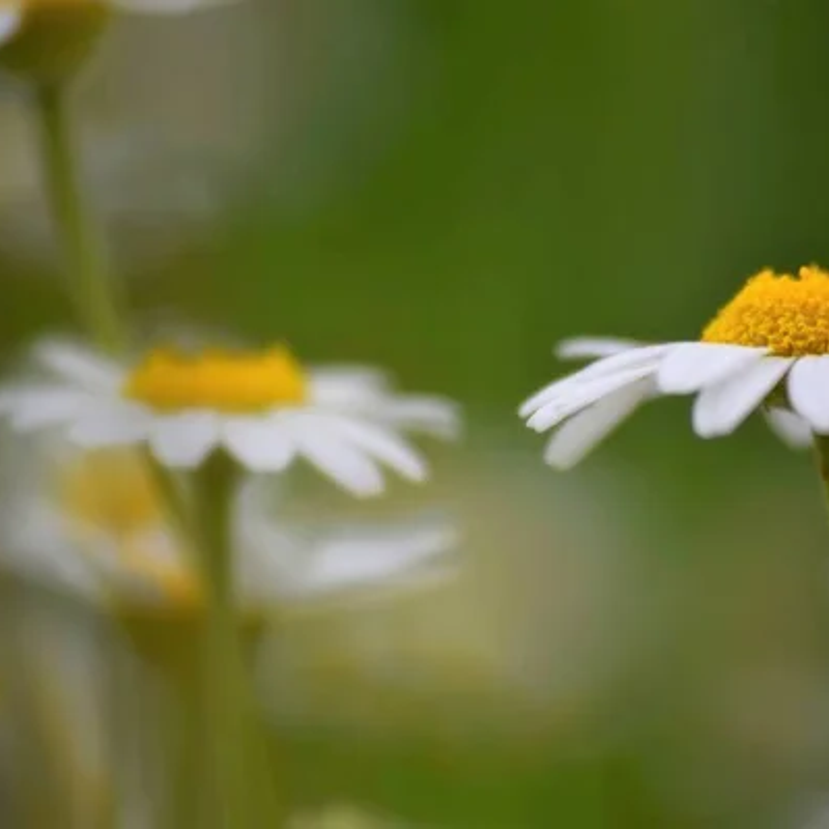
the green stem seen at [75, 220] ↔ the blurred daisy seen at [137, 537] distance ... 2.3 cm
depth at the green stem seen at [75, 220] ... 11.4 cm
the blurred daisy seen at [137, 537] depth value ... 13.0 cm
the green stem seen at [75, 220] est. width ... 0.2 cm
